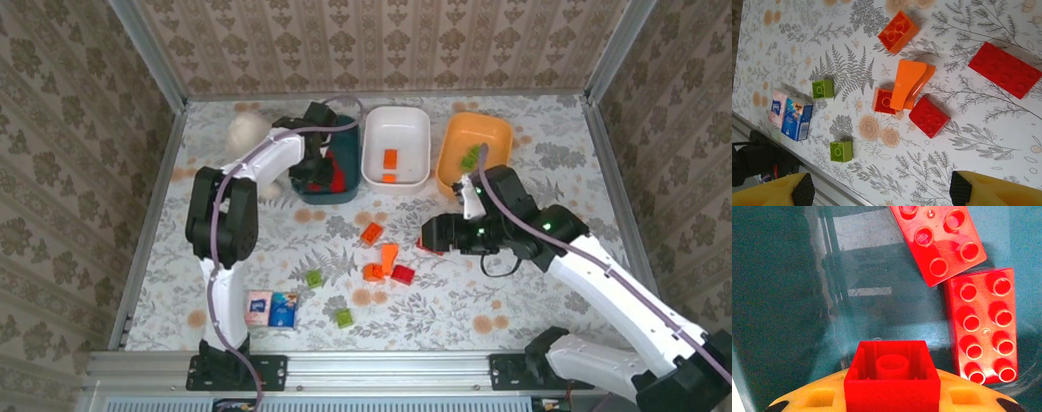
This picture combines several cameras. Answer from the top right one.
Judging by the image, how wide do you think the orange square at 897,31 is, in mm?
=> 48 mm
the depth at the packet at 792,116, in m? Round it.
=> 0.40 m
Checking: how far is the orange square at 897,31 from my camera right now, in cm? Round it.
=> 28 cm
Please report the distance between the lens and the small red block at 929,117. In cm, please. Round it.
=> 26 cm
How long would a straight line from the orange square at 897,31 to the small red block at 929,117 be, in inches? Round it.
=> 5 in
